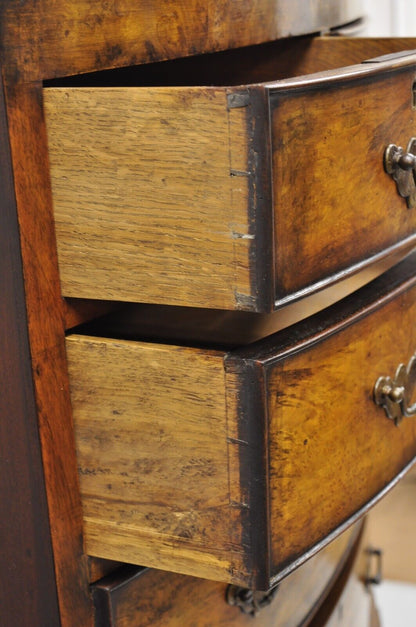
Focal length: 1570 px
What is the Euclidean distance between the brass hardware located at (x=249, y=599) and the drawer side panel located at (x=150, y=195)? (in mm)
My estimate is 395 mm.
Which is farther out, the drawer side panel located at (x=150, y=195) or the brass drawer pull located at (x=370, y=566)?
the brass drawer pull
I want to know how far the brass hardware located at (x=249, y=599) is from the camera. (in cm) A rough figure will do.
The camera is 129 cm from the brass hardware located at (x=249, y=599).
